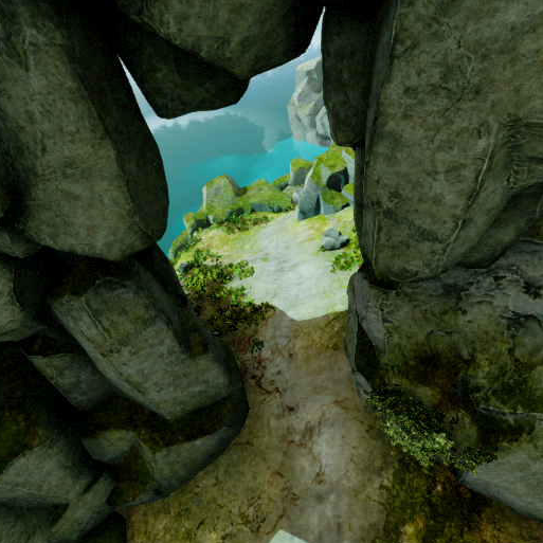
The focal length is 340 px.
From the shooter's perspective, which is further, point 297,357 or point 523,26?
point 297,357

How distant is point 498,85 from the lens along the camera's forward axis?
120 inches

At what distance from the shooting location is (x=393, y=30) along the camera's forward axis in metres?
3.15

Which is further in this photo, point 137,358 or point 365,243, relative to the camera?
point 137,358

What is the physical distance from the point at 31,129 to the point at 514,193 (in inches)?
245

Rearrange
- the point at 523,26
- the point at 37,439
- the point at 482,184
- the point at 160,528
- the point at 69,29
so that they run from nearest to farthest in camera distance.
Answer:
the point at 523,26 < the point at 482,184 < the point at 69,29 < the point at 37,439 < the point at 160,528

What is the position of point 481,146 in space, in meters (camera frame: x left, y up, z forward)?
(-2.04, 1.21, 3.47)

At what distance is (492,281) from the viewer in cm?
587

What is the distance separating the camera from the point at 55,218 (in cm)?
550

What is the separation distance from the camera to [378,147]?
4.11 meters

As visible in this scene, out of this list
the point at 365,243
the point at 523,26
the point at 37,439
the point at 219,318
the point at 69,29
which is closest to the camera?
the point at 523,26

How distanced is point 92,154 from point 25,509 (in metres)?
9.57

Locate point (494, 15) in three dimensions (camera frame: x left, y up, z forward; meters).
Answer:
(-1.68, 1.93, 2.73)

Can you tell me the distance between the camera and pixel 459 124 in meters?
3.43

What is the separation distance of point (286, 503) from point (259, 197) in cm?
2055

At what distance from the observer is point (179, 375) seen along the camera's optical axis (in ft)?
30.6

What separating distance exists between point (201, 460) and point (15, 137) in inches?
380

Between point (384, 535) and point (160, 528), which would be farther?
point (160, 528)

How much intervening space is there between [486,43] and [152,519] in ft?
41.0

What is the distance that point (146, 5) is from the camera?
145 inches

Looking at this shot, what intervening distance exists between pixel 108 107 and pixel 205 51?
1711 mm

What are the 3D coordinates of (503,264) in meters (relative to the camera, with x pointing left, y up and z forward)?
(-3.68, 0.10, 5.58)

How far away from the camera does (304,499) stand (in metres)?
9.22
